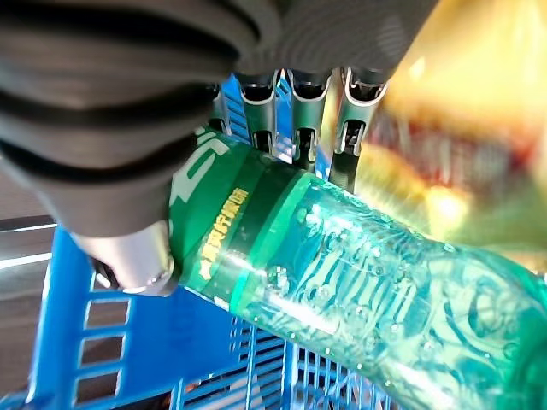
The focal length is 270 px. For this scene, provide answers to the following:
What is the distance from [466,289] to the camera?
0.286ft

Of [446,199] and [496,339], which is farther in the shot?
[446,199]

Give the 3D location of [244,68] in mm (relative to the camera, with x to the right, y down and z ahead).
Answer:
(-4, -35, 64)

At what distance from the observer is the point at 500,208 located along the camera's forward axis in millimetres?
153

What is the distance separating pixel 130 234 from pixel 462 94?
176mm

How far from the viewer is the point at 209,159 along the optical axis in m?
0.102

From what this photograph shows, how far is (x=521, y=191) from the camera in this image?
0.477ft

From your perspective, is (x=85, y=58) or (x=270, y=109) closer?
(x=85, y=58)

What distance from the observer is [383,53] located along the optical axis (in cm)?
6.7

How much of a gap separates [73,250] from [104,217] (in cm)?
7.0

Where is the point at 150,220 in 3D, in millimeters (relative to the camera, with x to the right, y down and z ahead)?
(-28, 1, 69)

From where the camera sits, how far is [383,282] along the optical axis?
0.294 ft

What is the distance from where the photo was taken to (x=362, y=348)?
8.9 centimetres

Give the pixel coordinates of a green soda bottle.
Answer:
[360,266]

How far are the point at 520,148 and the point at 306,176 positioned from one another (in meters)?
0.127

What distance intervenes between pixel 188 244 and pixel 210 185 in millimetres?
23

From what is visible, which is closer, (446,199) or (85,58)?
(85,58)

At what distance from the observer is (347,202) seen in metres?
0.104
